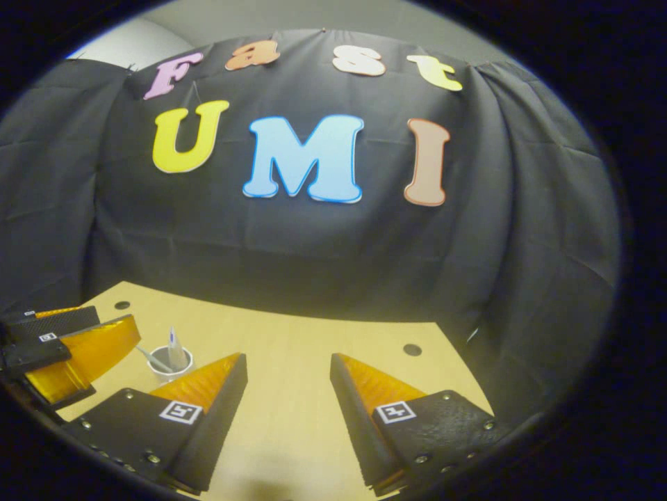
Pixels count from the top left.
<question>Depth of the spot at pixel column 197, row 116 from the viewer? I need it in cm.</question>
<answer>54.5 centimetres.</answer>
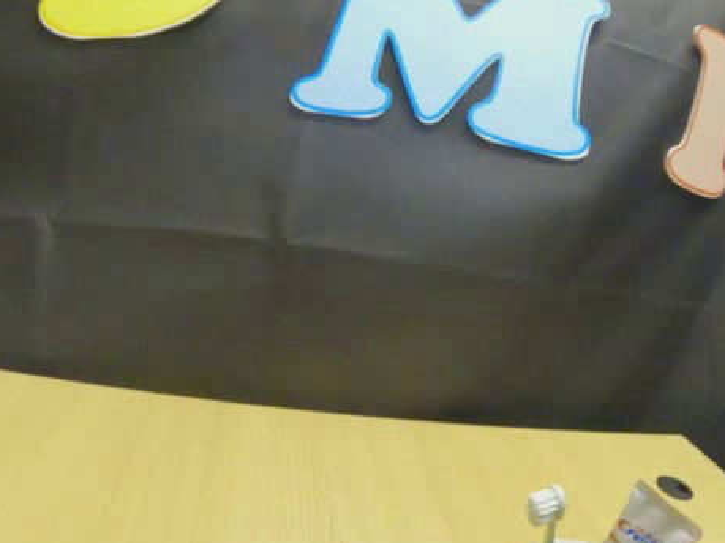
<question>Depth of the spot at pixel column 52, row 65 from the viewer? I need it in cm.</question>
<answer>57.0 centimetres.</answer>
